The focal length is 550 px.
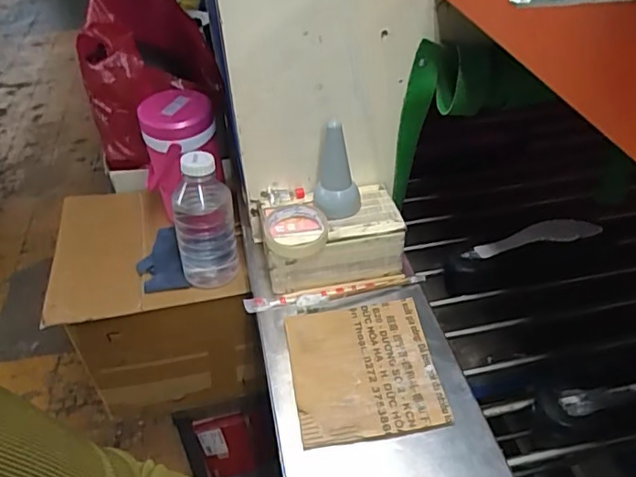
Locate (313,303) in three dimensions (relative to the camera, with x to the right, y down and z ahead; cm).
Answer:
(-0.5, 9.1, 76.1)

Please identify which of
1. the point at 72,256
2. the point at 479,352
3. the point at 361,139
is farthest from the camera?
the point at 72,256

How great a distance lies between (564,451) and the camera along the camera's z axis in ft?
2.101

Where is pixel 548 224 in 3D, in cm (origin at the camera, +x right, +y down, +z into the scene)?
(36.5, -2.2, 84.7)

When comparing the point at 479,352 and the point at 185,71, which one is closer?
the point at 479,352

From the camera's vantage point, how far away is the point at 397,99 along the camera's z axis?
0.756 meters

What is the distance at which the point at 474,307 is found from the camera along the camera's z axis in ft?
2.800

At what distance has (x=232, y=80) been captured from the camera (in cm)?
72.3

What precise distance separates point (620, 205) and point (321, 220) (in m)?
0.600

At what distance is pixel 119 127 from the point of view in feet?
3.589

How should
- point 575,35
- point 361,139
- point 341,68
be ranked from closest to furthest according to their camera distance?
point 575,35 → point 341,68 → point 361,139

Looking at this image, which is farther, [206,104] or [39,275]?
[39,275]

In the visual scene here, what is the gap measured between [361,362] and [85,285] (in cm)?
53.8

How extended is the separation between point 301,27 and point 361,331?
0.391 metres

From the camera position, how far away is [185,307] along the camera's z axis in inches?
35.61

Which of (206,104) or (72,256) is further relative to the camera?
(72,256)

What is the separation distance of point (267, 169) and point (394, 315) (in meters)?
0.276

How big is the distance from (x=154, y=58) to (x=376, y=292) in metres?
0.770

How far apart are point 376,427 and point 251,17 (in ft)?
1.628

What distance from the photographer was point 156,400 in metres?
1.050

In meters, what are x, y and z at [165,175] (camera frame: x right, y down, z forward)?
(-0.259, -0.107, 0.944)

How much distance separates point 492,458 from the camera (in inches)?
22.90

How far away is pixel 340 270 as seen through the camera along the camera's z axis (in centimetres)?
78.2
